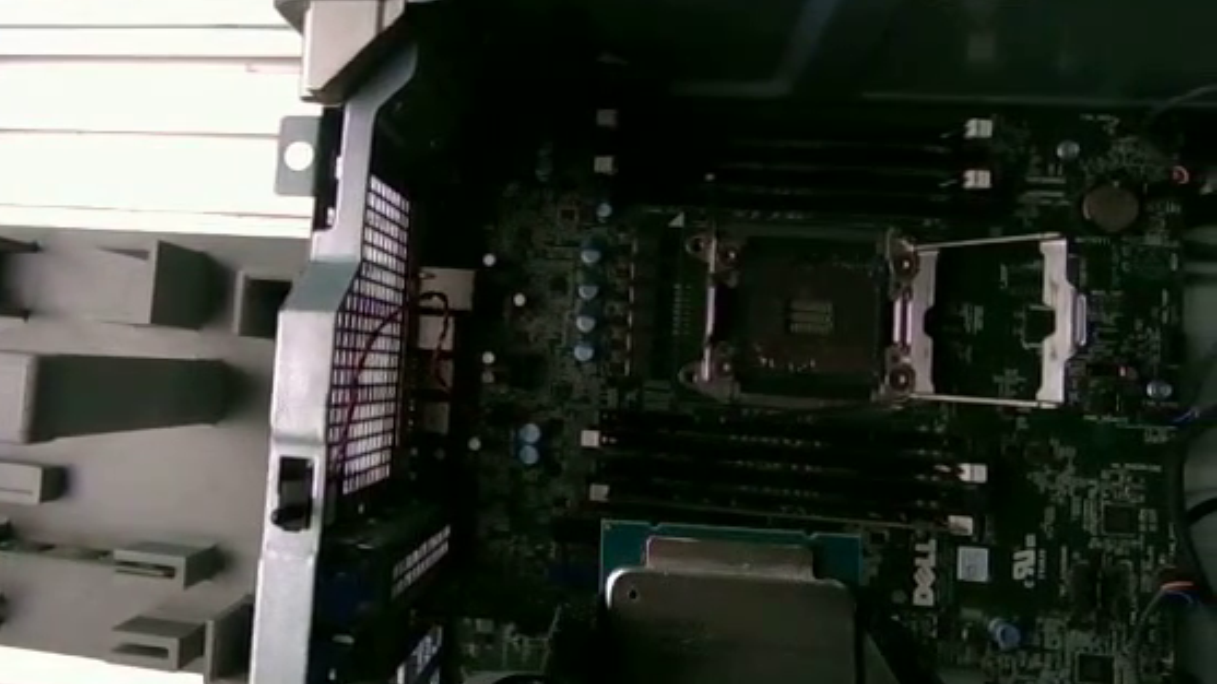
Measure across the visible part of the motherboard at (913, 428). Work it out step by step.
Real size ≈ 27.2 cm
Edges: (475, 403), (1173, 443)
Size in pixels = sqrt((1173 - 475)^2 + (443 - 403)^2) = 699 px
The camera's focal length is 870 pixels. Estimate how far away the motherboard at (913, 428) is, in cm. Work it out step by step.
Depth = focal length * real size / size in pixels = 870 * 27.2 / 699 = 33.9 cm
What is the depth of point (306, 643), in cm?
22.7
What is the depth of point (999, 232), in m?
0.344
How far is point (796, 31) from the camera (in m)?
0.286
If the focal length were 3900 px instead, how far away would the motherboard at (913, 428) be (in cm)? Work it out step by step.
Depth = focal length * real size / size in pixels = 3900 * 27.2 / 699 = 151.8 cm
